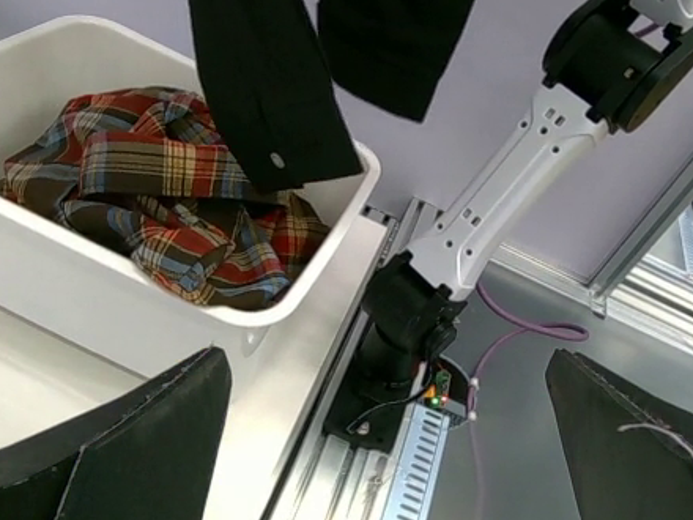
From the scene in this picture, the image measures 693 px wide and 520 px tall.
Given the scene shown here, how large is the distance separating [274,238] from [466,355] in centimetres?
26.2

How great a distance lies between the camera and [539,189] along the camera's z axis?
48.2 cm

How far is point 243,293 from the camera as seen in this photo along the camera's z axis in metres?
0.465

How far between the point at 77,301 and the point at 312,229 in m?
0.229

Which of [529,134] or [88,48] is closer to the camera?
[529,134]

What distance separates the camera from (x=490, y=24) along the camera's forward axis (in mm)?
693

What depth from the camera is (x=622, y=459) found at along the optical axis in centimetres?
10.1

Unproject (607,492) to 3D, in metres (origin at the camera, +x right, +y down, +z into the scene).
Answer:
(0.049, 0.044, 0.109)

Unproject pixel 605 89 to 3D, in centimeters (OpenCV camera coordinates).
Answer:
(19.5, -12.9, 45.1)

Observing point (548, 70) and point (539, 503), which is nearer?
point (548, 70)

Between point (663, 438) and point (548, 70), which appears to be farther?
point (548, 70)

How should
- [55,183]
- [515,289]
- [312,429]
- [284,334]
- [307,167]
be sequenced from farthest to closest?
[515,289], [284,334], [312,429], [55,183], [307,167]

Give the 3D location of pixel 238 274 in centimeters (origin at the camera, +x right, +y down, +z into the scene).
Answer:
(-8.6, 1.3, 50.5)

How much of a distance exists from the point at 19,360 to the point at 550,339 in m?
0.575

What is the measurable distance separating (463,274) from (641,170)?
366 mm

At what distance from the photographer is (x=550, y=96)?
466 millimetres

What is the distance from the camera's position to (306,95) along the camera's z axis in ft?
1.397

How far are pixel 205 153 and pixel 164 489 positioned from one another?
412 millimetres

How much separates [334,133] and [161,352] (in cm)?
22.1

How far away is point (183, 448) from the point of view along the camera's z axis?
4.71 inches

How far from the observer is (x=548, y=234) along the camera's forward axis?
836 millimetres

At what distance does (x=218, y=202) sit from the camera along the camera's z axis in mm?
529

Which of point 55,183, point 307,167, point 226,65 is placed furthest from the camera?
point 55,183
